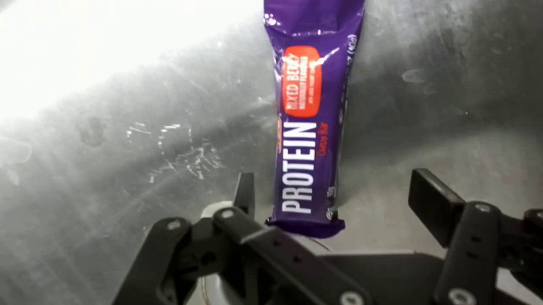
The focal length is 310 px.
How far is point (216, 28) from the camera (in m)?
0.169
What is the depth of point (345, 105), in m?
0.176
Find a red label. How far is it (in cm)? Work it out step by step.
Position in the image: (302, 65)
Edge pixels: (301, 117), (302, 45)
Size in pixels = √((302 - 301)² + (117 - 45)²) = 72 px
Physical size ≈ 3.6 cm
Distance = focal length · physical size / size in pixels = 310 · 3.6 / 72 = 15.5 cm
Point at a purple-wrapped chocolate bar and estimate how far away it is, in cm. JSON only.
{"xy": [312, 26], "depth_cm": 15.1}
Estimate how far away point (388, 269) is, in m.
0.088
